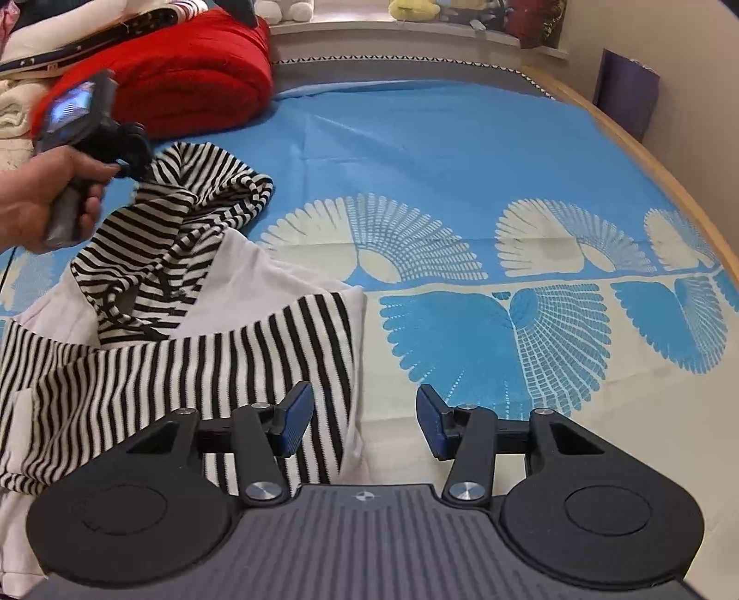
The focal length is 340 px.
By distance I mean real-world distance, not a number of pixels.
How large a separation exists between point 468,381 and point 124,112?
754 millimetres

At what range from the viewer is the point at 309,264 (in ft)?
1.217

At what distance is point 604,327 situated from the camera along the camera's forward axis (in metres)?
0.315

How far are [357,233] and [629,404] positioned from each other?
35.6 cm

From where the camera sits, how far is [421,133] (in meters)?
0.544

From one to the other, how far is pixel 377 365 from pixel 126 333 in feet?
0.872

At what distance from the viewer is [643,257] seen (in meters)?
0.375

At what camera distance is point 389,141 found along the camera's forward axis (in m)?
0.525

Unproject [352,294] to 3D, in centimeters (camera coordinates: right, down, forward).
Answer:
(-1.2, -1.7, 32.6)

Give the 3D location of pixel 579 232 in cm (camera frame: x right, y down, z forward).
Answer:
(29.5, -10.9, 40.1)

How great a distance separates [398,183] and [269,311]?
0.872 feet

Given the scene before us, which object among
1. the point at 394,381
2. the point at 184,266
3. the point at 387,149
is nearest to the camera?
the point at 394,381

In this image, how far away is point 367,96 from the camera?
0.650 metres

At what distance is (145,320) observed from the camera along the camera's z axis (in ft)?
1.032

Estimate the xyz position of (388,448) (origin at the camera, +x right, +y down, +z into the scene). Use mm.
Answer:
(18, 105, 251)

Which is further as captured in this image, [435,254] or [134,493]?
[435,254]

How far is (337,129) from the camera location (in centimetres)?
55.2

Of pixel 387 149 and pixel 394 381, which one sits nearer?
pixel 394 381

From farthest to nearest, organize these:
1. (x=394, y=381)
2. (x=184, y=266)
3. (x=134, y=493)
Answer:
1. (x=184, y=266)
2. (x=394, y=381)
3. (x=134, y=493)

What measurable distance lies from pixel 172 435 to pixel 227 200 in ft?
1.261

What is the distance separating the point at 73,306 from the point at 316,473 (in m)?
0.372

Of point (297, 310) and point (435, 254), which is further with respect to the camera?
point (435, 254)

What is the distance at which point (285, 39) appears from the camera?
0.789 m
